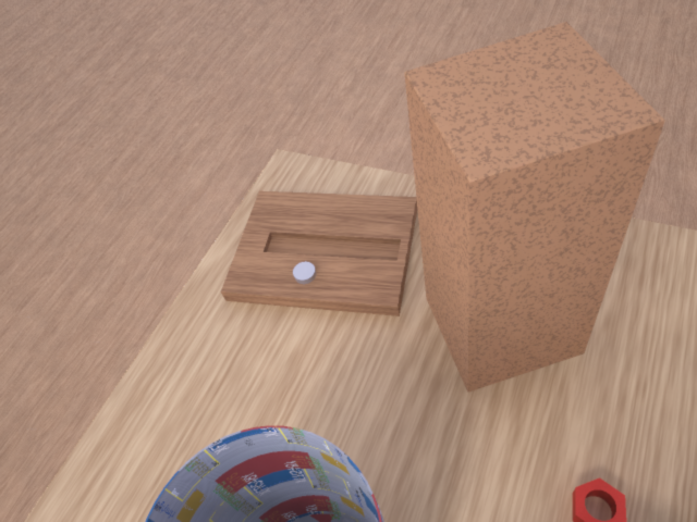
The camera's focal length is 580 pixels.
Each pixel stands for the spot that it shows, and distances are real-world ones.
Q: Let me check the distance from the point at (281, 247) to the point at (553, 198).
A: ~0.33 meters
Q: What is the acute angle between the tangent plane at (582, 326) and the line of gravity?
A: ~0°
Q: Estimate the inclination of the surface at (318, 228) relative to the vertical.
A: ~89°
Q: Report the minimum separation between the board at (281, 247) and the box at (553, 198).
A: ~0.02 meters
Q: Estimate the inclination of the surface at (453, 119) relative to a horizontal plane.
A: ~0°
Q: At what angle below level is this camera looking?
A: ~52°
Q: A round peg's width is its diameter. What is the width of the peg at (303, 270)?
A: ~0.02 meters
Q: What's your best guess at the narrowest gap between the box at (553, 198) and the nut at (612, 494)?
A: ~0.10 meters
